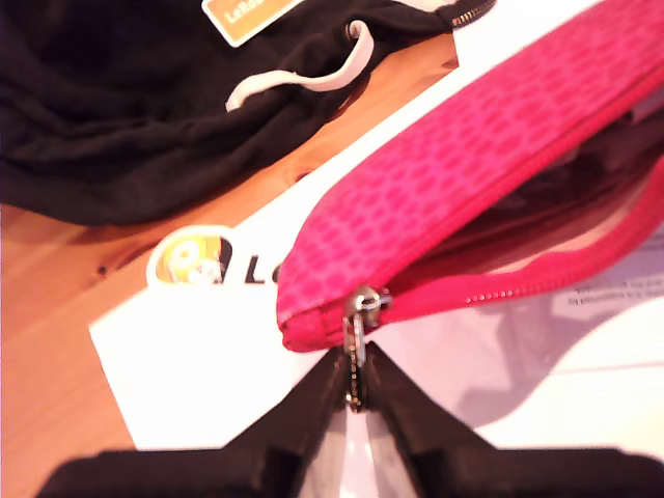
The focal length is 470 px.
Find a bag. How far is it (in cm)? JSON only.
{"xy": [450, 213], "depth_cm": 11.5}
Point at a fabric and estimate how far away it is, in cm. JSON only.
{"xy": [118, 130], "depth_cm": 27.5}
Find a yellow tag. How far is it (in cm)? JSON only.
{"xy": [239, 20], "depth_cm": 32.4}
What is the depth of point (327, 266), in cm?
12.4
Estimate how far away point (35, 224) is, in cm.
30.8
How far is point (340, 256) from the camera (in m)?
0.12
